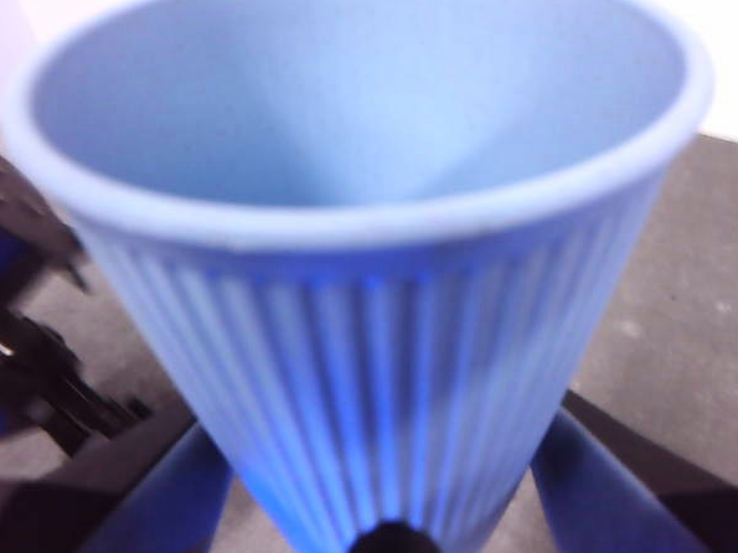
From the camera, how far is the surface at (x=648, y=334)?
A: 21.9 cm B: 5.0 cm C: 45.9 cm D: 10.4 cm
C: 45.9 cm
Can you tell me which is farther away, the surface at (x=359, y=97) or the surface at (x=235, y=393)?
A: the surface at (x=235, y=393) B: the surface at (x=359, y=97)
B: the surface at (x=359, y=97)
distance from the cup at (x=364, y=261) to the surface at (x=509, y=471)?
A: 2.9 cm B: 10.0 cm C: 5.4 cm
C: 5.4 cm
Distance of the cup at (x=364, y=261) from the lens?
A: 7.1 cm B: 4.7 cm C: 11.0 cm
B: 4.7 cm
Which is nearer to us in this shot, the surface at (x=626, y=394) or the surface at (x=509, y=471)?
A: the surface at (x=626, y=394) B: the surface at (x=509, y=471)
B: the surface at (x=509, y=471)
